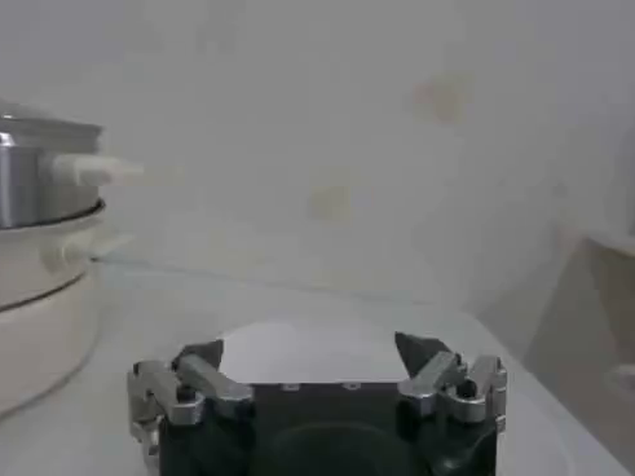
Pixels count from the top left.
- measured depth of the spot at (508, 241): 0.679m
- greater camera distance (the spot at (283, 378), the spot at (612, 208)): the spot at (612, 208)
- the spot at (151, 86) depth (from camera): 0.613m
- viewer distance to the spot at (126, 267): 0.654m
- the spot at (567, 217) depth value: 0.676m
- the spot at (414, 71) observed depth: 0.621m
